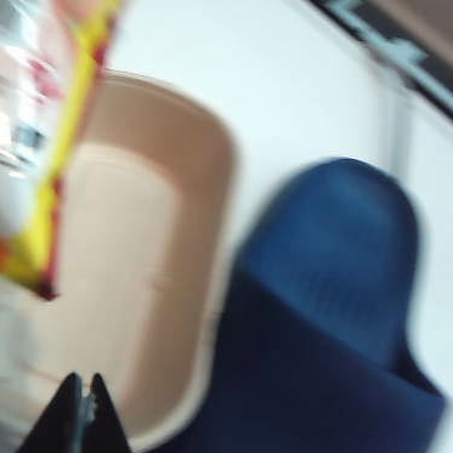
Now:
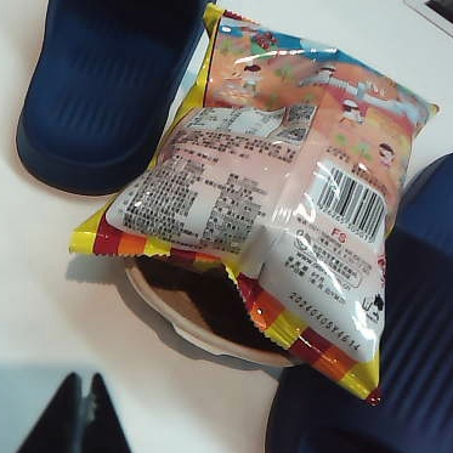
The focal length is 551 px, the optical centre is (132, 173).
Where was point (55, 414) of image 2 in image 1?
on the gripper
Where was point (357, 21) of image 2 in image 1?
[228, 11]
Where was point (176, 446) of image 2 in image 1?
out of view
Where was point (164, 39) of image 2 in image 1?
hidden
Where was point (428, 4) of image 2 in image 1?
out of view
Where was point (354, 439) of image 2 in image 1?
out of view
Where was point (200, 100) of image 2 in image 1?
hidden
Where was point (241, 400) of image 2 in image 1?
out of view
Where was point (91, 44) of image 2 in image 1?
out of view
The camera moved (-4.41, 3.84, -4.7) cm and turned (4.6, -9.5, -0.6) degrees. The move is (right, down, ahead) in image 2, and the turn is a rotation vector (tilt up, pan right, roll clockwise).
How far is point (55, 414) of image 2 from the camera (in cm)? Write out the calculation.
Same point in image 1: it moves with the camera, so can't triangulate
Depth ≈ 8.5 cm
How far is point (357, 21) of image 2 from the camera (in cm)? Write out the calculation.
Same point in image 1: (228, 11)
Lens distortion: small
Without the rotation = (228, 11) rotated by (-4.6, 9.5, 0.6) degrees = (324, 54)
Parallax in x = 324 - 357 = -33 px
Pixels from centre = 324 - 132 = 192 px
Depth = (focal length * move right - pixels from centre * move ahead) / parallax = (551 * (-4.41) - 192 * (-4.7)) / (-33) = (-2429.91 - (-902.4)) / (-33) = -1527.51 / (-33) = 46.3 cm
